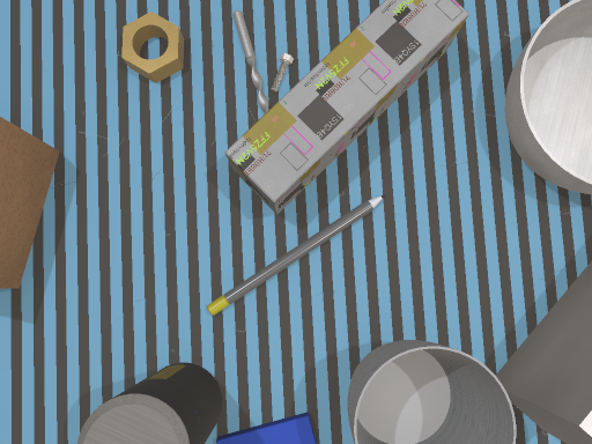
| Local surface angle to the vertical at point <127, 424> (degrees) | 90° |
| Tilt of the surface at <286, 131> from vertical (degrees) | 90° |
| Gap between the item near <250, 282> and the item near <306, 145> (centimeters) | 2.6 centimetres |
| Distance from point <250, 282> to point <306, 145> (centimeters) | 10.5 centimetres |
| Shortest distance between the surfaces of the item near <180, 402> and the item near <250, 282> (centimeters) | 3.5 centimetres |
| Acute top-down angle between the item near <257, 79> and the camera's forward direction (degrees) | 15° |
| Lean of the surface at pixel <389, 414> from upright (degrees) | 90° |
